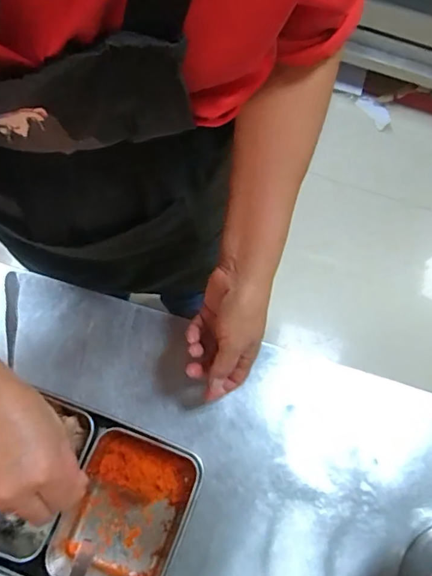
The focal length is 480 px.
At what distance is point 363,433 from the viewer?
0.524 meters

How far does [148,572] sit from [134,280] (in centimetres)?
35.7

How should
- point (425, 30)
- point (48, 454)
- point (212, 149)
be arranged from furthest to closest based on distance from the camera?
1. point (425, 30)
2. point (212, 149)
3. point (48, 454)

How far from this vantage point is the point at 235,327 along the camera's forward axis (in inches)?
16.85

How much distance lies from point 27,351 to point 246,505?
0.284 m

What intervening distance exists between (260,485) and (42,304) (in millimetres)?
311

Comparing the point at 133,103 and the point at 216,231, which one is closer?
the point at 133,103

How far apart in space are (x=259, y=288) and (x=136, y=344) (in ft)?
0.629

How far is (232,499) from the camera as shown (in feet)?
1.675

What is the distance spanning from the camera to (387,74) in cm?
157.7

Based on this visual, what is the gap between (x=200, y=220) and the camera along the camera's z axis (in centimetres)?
53.9

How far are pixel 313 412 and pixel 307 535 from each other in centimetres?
12.2

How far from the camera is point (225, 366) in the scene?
0.447 metres

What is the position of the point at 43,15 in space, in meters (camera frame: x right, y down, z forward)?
(-0.082, -0.131, 0.231)

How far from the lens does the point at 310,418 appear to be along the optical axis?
52.9 cm

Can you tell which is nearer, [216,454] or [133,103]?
[133,103]

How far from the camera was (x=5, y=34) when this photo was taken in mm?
241

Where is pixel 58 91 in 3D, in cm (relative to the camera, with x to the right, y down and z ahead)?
(-9.5, -11.9, 29.4)

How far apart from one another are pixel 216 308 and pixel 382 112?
1.355 metres

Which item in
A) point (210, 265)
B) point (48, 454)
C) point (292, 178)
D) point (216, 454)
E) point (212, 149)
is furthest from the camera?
point (210, 265)

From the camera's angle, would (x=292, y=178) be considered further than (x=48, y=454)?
Yes

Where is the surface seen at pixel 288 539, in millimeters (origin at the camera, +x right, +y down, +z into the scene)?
(76, 257, 501)

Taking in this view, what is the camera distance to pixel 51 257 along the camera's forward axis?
24.01 inches
